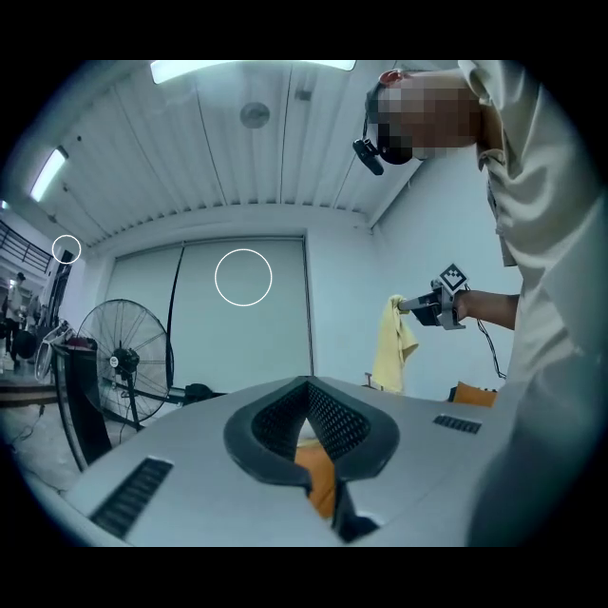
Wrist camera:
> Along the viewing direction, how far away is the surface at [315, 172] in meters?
That's 1.32 m.
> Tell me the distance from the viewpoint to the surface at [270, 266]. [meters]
It's about 1.73 m away.
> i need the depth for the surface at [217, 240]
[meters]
Close to 1.74 m.
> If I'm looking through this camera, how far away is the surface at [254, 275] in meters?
Its depth is about 1.68 m.
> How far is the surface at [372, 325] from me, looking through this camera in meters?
Maybe 1.52 m.
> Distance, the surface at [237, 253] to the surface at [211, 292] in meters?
That's roughly 0.60 m.
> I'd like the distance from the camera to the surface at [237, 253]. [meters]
The surface at [237, 253] sits about 1.72 m away.
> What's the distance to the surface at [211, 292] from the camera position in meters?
1.58 m from the camera.
